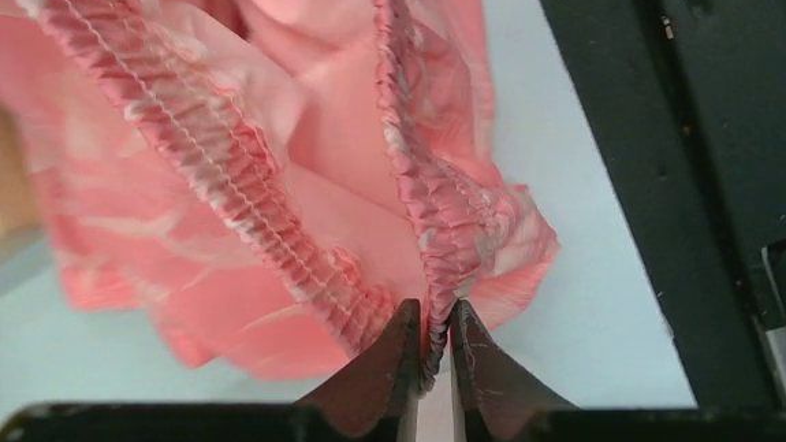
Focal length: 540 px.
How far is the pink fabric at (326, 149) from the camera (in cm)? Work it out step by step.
True span ≈ 21.9 cm
Endpoints: (28, 149), (488, 149)
Apparent span = 488 - 28 = 460 px
Depth = focal length · true span / apparent span = 540 · 21.9 / 460 = 25.7 cm
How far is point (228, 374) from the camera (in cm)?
32.4
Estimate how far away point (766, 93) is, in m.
0.215
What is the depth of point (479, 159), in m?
0.230
